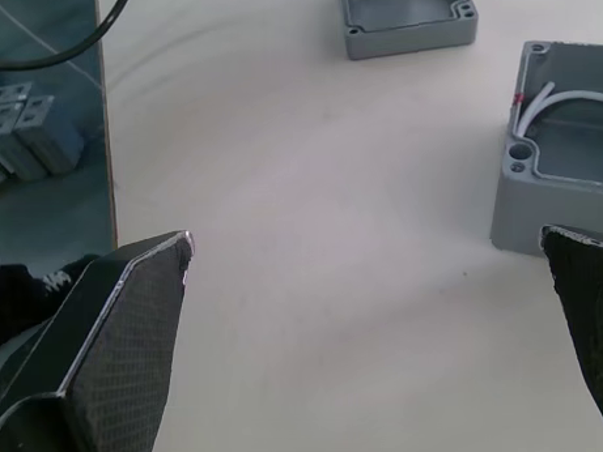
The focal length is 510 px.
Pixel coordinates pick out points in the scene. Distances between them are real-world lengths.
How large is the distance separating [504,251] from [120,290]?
16.4cm

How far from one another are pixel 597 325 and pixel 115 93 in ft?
0.983

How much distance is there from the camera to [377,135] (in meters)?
0.250

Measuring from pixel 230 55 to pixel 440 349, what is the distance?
222 mm

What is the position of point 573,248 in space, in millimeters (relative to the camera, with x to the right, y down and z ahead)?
(50, 4, 90)

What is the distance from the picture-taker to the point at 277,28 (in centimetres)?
32.4

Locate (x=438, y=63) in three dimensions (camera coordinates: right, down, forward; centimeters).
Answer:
(7.5, -8.9, 27.5)

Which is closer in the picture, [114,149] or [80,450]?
[80,450]

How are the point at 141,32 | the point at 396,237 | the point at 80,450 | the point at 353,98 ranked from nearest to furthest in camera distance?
the point at 80,450
the point at 396,237
the point at 353,98
the point at 141,32

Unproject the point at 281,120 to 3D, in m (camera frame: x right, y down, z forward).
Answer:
(-0.010, -0.056, 0.271)

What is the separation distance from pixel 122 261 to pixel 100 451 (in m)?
0.027

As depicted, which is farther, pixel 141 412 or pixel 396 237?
pixel 396 237

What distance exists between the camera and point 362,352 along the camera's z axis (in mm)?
186

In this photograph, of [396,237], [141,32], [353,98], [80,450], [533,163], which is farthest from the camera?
[141,32]

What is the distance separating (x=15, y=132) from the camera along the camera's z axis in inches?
54.68

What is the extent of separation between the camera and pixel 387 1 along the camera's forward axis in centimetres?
30.3

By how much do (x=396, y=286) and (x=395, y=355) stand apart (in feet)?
0.093

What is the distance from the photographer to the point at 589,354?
0.083 metres

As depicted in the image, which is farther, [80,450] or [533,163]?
[533,163]

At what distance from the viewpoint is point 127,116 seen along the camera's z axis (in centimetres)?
29.9

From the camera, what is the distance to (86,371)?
63mm

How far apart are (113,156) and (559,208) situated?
223mm

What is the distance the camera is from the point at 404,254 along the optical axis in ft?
0.677
